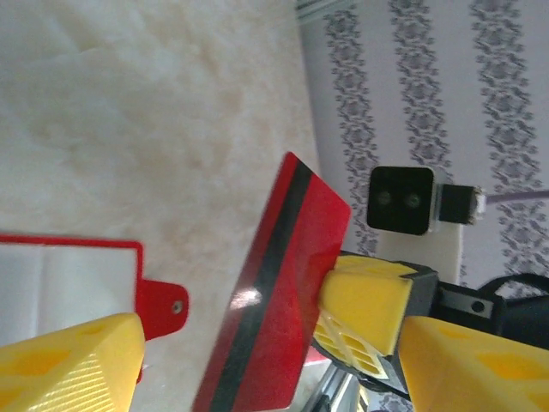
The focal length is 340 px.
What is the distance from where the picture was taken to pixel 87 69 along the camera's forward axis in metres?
0.25

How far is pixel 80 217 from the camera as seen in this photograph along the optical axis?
23.2 centimetres

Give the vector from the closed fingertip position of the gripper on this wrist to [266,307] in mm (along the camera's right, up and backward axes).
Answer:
(-2, 1, -20)

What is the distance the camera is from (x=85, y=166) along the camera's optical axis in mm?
239

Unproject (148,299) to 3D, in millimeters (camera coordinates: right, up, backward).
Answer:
(-95, -72, -265)

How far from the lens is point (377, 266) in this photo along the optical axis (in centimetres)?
16.3

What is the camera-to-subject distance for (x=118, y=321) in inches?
3.29

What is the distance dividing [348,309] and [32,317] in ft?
0.58

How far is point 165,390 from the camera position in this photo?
275 millimetres

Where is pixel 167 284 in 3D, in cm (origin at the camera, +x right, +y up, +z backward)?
(-8.5, -6.3, -28.3)

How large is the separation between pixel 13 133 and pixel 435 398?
0.24 m

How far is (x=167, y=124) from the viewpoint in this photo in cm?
31.8

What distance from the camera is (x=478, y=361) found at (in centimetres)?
6.8

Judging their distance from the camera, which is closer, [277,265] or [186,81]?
[277,265]

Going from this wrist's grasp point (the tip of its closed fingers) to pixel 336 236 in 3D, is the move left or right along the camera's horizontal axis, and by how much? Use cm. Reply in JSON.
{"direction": "right", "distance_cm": 2.7}

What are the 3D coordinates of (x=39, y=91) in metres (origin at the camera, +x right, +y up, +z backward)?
(-0.149, 0.076, -0.217)

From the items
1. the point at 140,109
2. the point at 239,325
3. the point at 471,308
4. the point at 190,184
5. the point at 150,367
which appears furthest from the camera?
the point at 190,184

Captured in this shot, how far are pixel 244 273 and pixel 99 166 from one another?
191 mm

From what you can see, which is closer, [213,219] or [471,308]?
[471,308]

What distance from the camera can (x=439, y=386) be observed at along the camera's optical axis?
7.2 cm

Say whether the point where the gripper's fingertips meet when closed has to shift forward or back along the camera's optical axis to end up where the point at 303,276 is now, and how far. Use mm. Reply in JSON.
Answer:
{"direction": "forward", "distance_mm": 33}

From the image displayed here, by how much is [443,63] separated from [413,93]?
73 millimetres

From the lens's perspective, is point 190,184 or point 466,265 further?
point 466,265

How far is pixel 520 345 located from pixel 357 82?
71.7cm

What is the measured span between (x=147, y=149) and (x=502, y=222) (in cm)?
62.1

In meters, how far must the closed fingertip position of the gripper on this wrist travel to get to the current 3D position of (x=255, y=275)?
0.02

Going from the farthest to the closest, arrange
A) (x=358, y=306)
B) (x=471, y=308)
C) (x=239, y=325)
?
(x=471, y=308) > (x=358, y=306) > (x=239, y=325)
